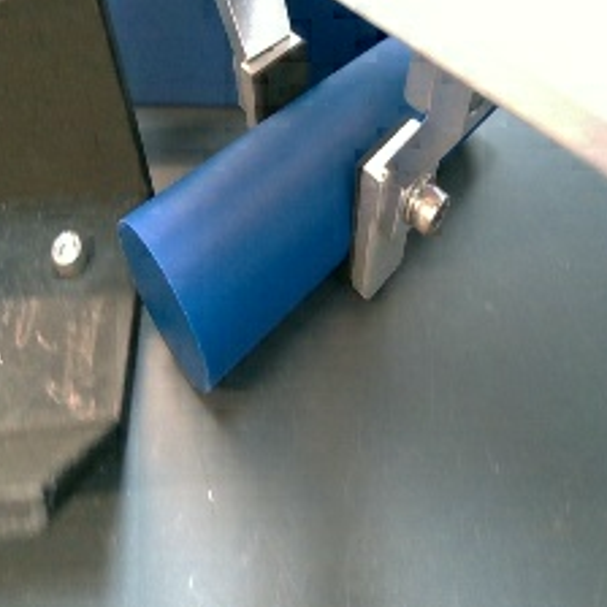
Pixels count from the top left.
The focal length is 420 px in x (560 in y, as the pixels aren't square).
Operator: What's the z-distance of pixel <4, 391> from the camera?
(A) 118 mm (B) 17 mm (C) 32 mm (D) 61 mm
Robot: A
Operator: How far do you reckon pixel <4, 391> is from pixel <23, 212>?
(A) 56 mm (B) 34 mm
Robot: A
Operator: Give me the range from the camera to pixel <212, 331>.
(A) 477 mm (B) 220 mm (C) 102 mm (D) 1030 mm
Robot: C
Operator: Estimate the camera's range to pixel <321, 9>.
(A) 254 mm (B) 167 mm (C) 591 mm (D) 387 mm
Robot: B
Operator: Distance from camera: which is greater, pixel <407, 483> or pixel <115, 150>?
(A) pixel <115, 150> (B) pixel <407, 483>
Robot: A
